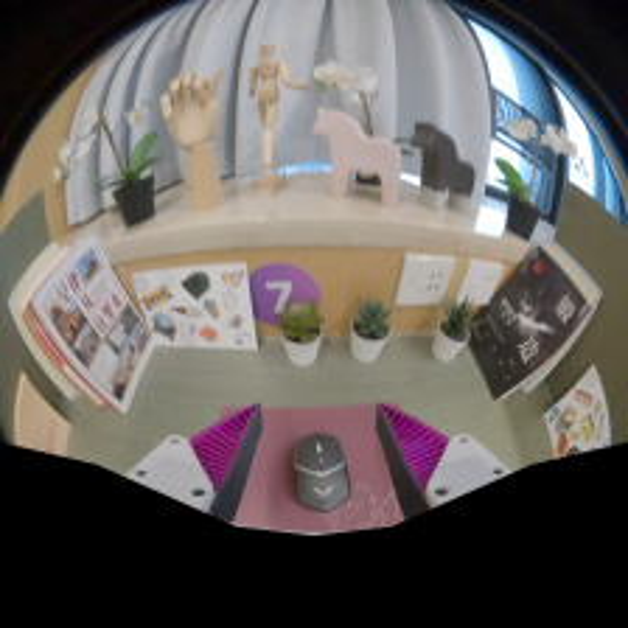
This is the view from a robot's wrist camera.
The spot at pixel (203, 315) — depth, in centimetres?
37.1 cm.

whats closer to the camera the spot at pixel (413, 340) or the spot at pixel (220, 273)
Pretty sure it's the spot at pixel (220, 273).

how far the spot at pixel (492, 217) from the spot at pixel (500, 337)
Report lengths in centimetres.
26.9 cm

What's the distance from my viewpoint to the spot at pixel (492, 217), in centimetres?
I'd say 40.2 cm.

